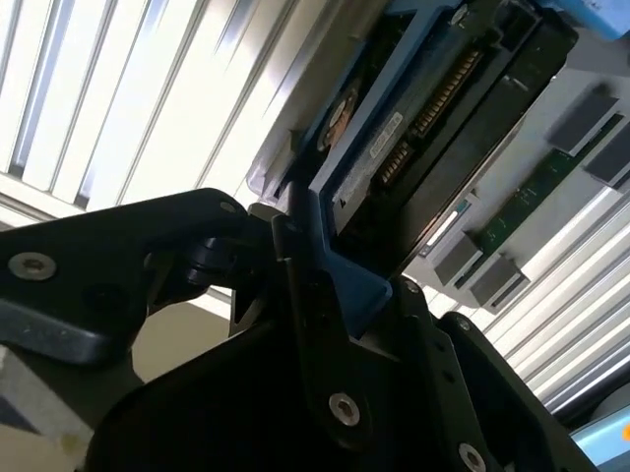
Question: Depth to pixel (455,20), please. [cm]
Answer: 11.5 centimeters

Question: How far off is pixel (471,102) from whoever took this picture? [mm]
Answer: 109 millimeters

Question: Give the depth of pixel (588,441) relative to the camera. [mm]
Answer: 342 millimeters

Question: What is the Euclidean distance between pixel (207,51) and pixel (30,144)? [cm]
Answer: 12.5 centimeters

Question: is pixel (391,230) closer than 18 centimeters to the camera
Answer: Yes

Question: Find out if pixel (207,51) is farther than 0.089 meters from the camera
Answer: Yes

